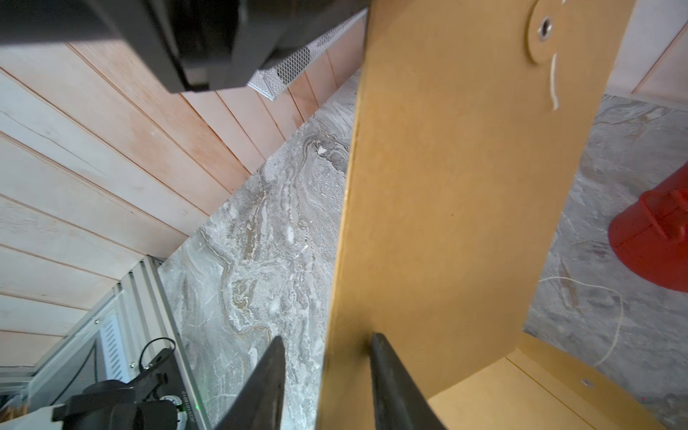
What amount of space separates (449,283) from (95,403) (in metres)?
0.328

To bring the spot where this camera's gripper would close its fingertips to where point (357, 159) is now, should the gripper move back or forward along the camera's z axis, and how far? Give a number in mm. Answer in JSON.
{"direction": "back", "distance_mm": 24}

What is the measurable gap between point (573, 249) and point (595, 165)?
124mm

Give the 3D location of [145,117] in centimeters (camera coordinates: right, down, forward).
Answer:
(-31.0, -14.8, 40.3)

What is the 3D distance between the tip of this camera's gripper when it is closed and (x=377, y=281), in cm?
3.2

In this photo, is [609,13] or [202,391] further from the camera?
[202,391]

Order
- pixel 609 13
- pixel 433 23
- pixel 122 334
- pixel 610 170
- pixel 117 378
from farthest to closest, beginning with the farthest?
1. pixel 122 334
2. pixel 117 378
3. pixel 610 170
4. pixel 609 13
5. pixel 433 23

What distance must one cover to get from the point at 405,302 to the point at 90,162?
522 millimetres

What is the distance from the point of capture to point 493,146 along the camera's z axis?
0.109m

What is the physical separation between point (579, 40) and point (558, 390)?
0.280m

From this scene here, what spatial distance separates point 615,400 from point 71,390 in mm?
757

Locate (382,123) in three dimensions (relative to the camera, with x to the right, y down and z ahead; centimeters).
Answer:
(1.6, -2.5, 7.4)

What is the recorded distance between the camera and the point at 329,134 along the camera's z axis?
0.522m

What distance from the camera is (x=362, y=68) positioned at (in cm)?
6.7

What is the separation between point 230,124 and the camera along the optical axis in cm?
49.6

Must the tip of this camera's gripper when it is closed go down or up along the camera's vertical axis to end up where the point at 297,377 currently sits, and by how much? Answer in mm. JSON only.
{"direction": "down", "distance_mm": 153}

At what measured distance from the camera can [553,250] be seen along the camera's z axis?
290 millimetres

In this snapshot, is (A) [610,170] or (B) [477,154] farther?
(A) [610,170]

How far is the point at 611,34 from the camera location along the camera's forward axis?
13.3cm

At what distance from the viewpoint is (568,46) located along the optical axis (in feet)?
0.380

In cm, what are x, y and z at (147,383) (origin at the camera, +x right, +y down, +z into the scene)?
(-27.8, 24.5, 36.7)

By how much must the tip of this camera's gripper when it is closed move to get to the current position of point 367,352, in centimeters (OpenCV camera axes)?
(1.4, 0.1, 0.0)

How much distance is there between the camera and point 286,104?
54.8 cm

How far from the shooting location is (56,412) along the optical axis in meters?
0.207

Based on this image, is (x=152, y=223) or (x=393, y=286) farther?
(x=152, y=223)

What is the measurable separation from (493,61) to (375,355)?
113 mm

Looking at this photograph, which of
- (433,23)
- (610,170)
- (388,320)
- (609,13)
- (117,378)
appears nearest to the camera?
(433,23)
